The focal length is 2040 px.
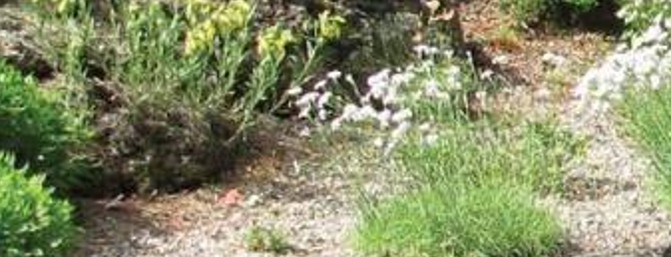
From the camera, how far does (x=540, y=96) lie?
10.1m

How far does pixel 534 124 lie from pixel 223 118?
4.67 feet

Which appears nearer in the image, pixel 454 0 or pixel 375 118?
pixel 375 118

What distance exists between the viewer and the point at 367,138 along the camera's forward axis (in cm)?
921

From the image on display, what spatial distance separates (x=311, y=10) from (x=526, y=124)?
1.40 meters

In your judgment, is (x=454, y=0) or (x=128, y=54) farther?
(x=454, y=0)

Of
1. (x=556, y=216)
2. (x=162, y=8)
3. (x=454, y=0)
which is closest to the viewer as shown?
(x=556, y=216)

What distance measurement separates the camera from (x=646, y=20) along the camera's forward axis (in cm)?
1069

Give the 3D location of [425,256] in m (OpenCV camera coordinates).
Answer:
(0.33, 0.47, 7.52)

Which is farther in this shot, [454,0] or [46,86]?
[454,0]

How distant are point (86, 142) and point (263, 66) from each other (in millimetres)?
843

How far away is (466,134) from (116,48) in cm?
162

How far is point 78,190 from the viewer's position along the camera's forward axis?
8588 millimetres

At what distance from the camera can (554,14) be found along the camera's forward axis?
38.1ft

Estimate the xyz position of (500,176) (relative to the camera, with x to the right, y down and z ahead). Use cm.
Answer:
(68, 20, 840)

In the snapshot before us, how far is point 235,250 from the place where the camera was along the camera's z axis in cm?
801

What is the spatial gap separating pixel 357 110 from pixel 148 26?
1253 millimetres

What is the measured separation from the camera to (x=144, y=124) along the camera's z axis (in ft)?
28.7

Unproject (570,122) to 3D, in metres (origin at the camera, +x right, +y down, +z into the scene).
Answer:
(1.11, -0.03, 9.68)

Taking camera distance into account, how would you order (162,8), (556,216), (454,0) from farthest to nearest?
1. (454,0)
2. (162,8)
3. (556,216)

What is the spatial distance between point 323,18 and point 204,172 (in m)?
0.84

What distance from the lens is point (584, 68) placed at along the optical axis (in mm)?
10812

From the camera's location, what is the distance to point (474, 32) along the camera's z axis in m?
11.4
